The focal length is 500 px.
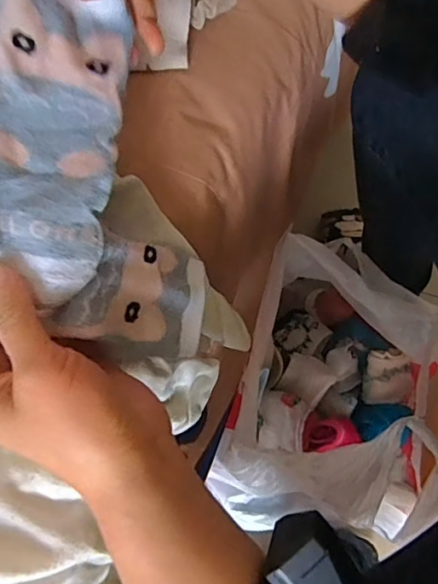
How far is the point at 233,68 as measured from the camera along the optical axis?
37.8 centimetres

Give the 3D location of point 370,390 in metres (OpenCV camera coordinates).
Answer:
(0.217, 0.137, 0.695)

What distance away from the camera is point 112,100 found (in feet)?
0.92

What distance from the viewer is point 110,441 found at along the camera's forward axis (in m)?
0.24

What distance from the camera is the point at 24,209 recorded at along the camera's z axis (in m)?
0.26

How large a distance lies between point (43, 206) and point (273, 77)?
0.752 ft

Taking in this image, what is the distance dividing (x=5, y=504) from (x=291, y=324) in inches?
19.54

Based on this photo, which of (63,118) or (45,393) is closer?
(45,393)

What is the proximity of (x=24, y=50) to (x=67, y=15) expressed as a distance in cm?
3.4

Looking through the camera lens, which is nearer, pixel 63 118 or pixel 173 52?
pixel 63 118

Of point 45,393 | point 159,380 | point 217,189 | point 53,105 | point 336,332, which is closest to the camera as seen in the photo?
point 45,393

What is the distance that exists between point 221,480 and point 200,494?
37.4 cm

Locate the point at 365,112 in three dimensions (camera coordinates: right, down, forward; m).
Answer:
(0.133, -0.164, 0.423)

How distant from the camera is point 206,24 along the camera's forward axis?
0.38m

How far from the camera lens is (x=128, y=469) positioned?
244 mm

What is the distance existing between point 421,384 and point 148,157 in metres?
0.47

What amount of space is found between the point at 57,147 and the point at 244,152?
0.15 m

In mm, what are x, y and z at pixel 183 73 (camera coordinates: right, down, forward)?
(-25, -166, 365)

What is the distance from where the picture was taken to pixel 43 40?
26.4cm

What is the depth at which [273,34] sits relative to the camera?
15.67 inches

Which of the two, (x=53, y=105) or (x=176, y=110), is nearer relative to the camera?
(x=53, y=105)

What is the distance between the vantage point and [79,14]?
0.910ft

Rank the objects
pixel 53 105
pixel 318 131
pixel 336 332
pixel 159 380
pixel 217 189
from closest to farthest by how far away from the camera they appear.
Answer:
pixel 53 105
pixel 159 380
pixel 217 189
pixel 318 131
pixel 336 332
